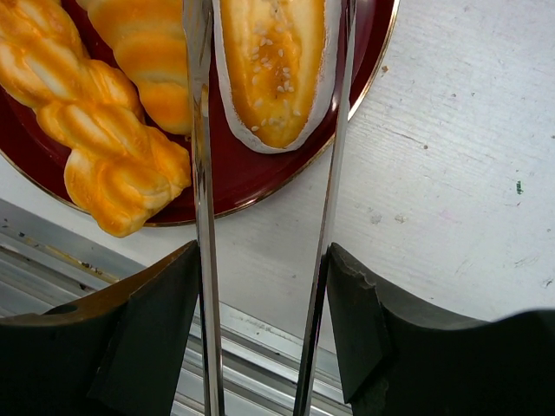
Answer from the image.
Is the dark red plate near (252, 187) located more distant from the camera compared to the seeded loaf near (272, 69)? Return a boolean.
True
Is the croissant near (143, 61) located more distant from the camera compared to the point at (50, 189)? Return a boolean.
False
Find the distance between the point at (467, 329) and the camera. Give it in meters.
0.042 m
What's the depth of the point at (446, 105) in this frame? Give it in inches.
8.2 in
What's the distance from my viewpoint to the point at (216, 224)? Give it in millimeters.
243 mm
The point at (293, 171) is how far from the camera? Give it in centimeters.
20.4 cm
